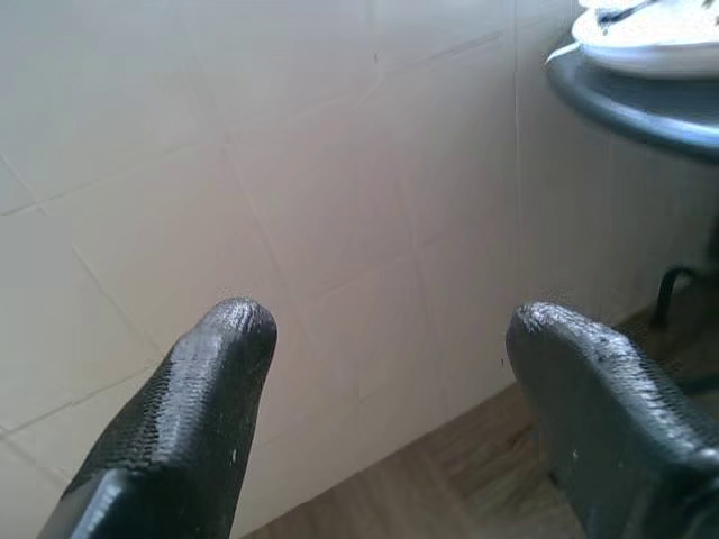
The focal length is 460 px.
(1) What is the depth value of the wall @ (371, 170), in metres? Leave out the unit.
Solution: 0.592
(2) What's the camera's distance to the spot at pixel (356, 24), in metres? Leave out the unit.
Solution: 0.503
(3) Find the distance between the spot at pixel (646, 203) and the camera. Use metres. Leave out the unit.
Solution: 0.856
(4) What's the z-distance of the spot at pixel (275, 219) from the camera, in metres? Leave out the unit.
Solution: 0.572
